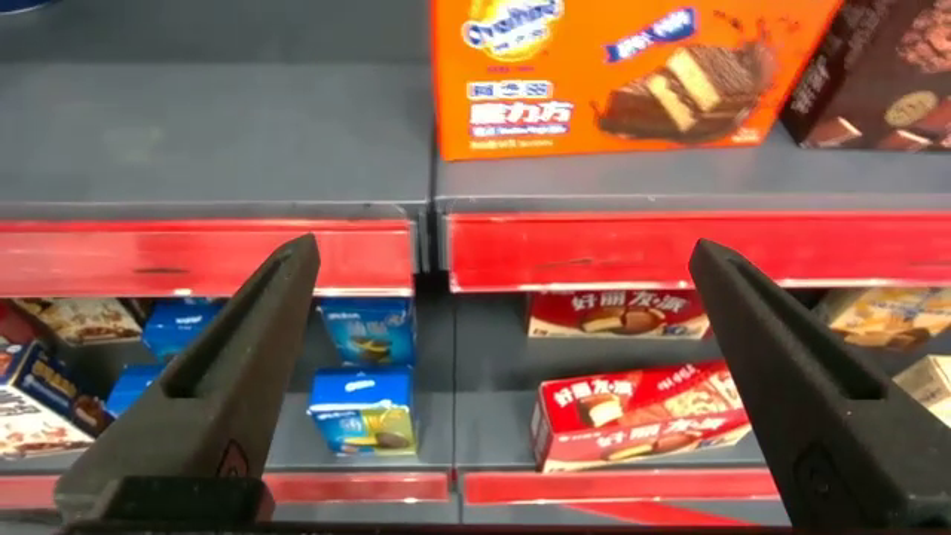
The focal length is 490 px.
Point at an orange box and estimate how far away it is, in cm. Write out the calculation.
Position in the image: (572, 76)
Endpoints: (436, 80), (794, 80)
Span in the image = 794 - 436 = 358 px
Physical span ≈ 17.2 cm
Depth = focal length × physical span / span in the image = 490 × 17.2 / 358 = 23.5 cm
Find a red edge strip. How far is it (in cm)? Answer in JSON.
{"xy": [410, 488], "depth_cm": 57.3}
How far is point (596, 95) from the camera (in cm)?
23.2
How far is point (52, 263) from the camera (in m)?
0.243
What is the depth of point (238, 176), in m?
0.253
